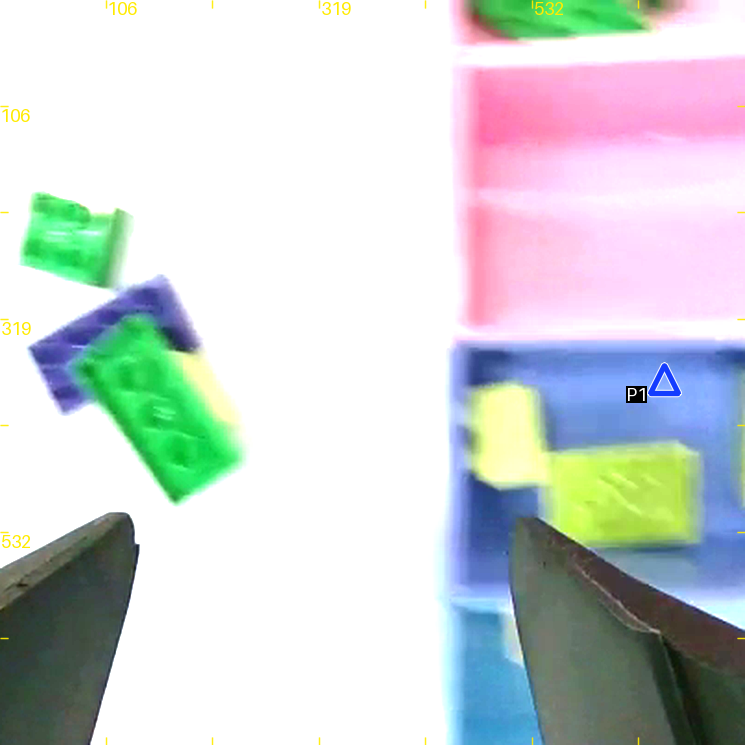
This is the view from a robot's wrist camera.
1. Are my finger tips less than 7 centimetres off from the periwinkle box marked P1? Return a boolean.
False
